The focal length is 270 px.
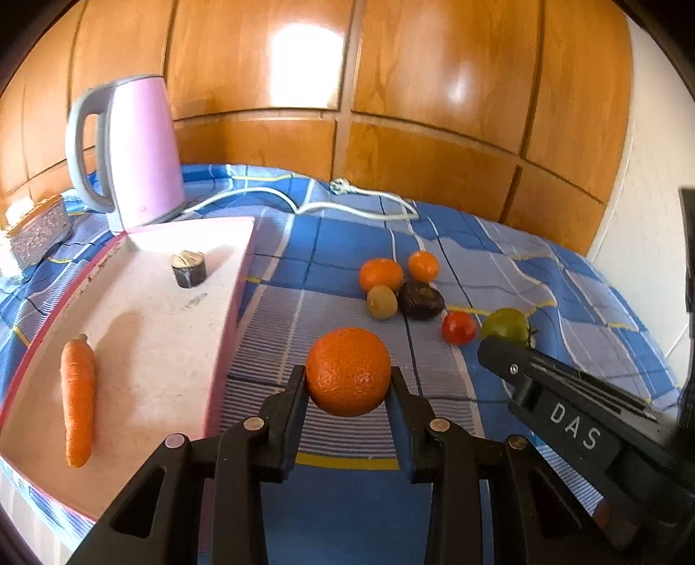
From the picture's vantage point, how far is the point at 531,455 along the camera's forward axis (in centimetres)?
5.6

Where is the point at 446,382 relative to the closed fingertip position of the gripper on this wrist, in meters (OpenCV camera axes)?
(0.075, 0.025, 0.052)

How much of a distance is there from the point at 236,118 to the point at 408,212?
1.258 ft

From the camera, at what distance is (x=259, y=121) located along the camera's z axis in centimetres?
40.9

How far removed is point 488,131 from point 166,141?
22.91 inches

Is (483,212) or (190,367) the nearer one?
(190,367)

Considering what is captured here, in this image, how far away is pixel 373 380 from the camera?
0.101 metres

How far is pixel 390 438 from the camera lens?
0.468 feet

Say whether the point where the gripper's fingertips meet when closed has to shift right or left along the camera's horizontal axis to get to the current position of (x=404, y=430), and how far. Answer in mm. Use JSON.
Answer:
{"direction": "right", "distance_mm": 20}

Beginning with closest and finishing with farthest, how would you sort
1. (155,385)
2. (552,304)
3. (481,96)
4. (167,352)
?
(155,385), (167,352), (552,304), (481,96)

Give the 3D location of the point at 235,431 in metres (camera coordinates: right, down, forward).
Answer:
(-0.034, 0.040, 0.071)

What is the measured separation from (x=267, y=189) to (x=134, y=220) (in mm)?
245

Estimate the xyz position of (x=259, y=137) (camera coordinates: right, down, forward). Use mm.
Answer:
(-167, -322, 429)

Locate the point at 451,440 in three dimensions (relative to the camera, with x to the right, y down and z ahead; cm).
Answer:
(3.2, 4.2, 6.8)

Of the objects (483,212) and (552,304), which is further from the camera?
(483,212)

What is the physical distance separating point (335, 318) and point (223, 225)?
17.3cm

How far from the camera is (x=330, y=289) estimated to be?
0.837 ft

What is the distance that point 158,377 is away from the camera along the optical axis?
0.145m

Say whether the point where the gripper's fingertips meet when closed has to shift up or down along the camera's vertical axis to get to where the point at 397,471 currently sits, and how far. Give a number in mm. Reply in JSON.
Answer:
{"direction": "down", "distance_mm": 60}

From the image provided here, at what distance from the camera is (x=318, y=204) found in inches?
13.31

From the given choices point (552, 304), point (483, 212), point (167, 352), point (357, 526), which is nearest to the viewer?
point (357, 526)

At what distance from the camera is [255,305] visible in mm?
221

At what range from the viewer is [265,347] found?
7.35 inches

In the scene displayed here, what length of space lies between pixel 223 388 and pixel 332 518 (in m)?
0.099

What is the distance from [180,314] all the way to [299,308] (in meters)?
0.105

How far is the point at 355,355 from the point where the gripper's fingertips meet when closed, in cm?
3.1

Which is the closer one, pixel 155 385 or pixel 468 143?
pixel 155 385
